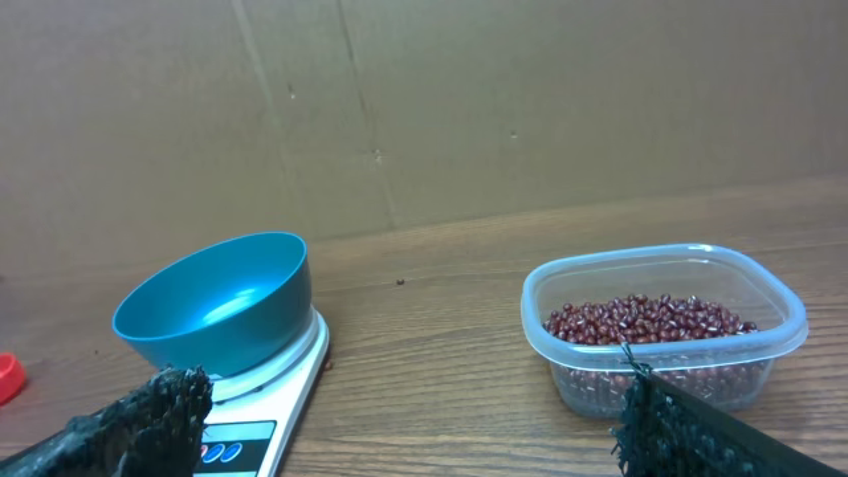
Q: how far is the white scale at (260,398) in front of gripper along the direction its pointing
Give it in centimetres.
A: 18.8 cm ahead.
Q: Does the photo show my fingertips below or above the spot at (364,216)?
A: In the photo, the fingertips are below the spot at (364,216).
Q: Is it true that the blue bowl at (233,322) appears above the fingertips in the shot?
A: Yes.
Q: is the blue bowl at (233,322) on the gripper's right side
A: no
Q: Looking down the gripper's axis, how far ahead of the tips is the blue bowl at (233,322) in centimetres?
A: 19.0 cm or so.
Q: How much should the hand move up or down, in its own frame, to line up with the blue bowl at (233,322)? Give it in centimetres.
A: You'd move 11.9 cm down.
